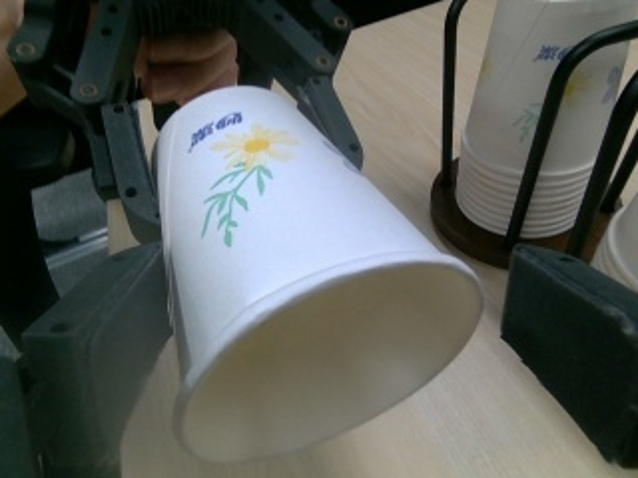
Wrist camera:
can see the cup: True.
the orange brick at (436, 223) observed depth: Not in the image.
